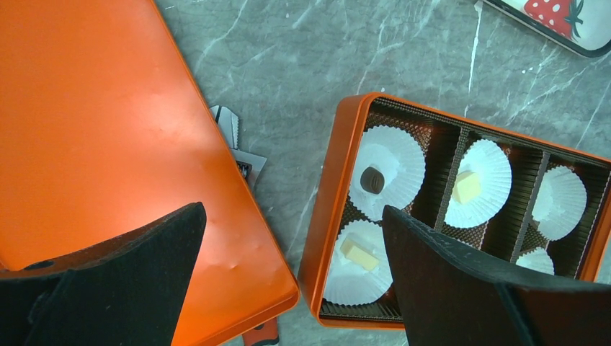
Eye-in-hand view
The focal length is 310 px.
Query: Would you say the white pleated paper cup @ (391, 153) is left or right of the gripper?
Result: right
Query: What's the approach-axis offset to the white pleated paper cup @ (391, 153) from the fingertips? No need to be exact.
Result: 0.13 metres
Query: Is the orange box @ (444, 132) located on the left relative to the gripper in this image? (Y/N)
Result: N
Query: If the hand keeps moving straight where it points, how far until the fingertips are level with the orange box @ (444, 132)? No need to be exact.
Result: 0.14 metres
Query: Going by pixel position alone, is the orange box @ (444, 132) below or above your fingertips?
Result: above
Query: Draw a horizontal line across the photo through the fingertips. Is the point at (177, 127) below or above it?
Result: above
